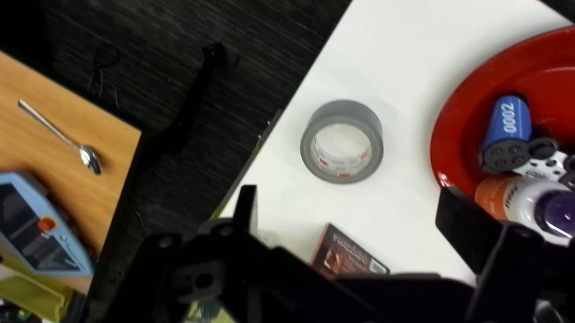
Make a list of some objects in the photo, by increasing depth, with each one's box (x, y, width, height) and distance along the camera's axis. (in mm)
1. white bottle purple cap: [535, 191, 40, 47], 315 mm
2. red plate: [430, 27, 145, 169], 352 mm
3. blue cylindrical container: [479, 95, 52, 79], 362 mm
4. gray duct tape roll: [301, 100, 83, 83], 456 mm
5. dark brown box: [311, 223, 78, 56], 516 mm
6. silver spoon: [18, 99, 84, 76], 611 mm
7. yellow-green plastic bin: [0, 258, 74, 65], 2001 mm

